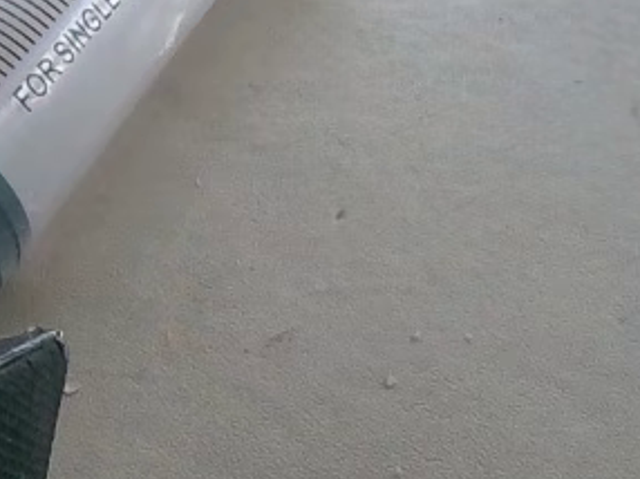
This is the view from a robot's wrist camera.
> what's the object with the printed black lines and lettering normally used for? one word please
injecting
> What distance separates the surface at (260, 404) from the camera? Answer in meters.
0.137 m
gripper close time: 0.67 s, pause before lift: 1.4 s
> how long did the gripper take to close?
the gripper took 0.67 s to close.
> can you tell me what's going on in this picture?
a see-through plastic syringe with black lines and the words "for single" pokes in at the top left, with a dark grey part at the left edge. below it is a dark, textured piece that looks like a gripper finger. the rest is a mostly empty greyish-beige surface with a few small specks and bits on it.
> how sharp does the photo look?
it's a bit soft and low-res, though the big printed letters are still readable.
